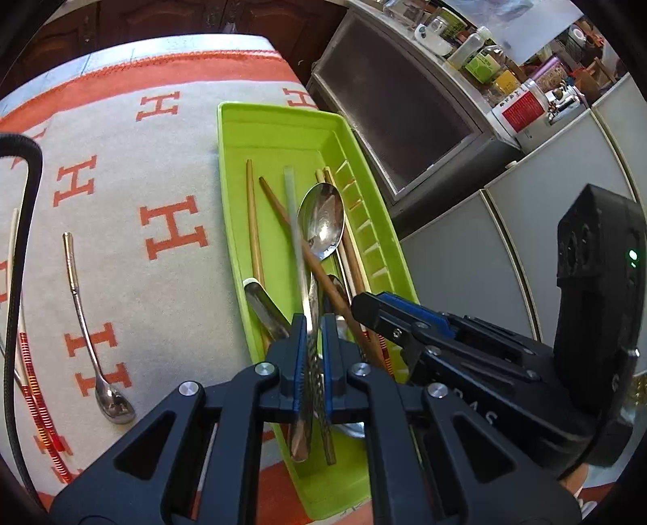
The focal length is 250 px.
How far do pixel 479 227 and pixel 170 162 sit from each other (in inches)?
22.05

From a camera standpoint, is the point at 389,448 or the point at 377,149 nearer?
the point at 389,448

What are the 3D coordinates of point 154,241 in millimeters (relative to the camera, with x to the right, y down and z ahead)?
(-115, -8, 149)

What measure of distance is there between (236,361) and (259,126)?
7.35 inches

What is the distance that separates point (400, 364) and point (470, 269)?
0.443m

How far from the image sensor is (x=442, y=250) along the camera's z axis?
55.9cm

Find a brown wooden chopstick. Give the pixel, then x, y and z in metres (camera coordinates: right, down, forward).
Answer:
(319, 271), at (0.002, 0.012, 0.170)

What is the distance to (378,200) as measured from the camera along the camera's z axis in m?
0.184

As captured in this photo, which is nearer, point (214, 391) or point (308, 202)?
point (214, 391)

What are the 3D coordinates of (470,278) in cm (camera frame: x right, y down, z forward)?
(36.2, 6.0, 50.2)

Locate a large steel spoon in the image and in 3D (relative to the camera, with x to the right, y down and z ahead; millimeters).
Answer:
(321,222), at (3, -23, 186)

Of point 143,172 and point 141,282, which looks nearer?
point 141,282

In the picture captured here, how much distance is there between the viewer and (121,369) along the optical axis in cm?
10.9

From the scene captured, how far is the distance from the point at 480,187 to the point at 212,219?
1.900 ft

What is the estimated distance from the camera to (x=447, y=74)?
36.3cm

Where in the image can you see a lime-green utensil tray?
(227,161)

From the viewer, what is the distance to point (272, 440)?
0.429ft

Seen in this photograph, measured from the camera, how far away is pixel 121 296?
0.126 m

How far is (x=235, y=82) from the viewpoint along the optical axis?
24.0 cm

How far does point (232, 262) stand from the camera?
0.402 feet

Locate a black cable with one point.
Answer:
[24, 242]

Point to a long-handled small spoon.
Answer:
(81,306)
